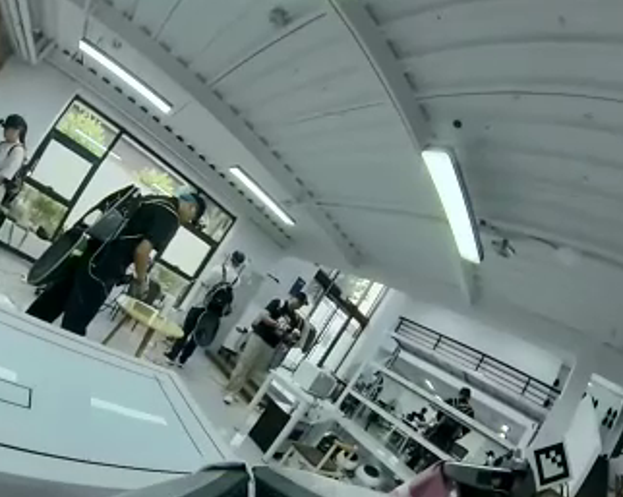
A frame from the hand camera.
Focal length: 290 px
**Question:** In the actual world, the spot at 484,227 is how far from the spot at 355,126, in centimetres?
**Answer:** about 164.5 centimetres

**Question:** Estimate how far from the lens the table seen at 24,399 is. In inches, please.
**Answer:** about 14.1 inches

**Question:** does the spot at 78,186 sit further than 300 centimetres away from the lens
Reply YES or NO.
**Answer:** YES

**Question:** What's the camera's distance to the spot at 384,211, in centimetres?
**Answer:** about 395.6 centimetres

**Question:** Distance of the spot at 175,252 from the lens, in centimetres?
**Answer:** about 580.6 centimetres

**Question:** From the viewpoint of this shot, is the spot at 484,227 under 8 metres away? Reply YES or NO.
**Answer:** YES

